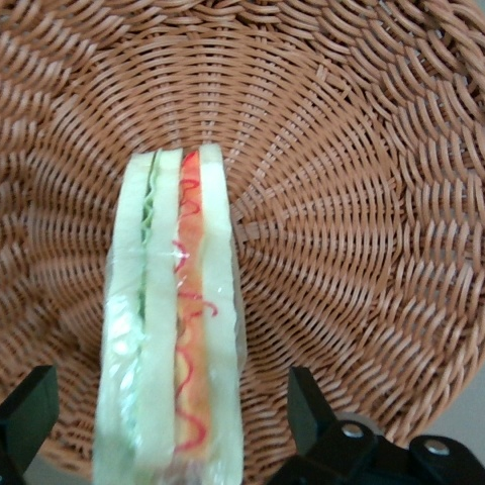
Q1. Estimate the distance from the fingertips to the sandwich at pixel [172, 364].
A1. roughly 2.9 centimeters

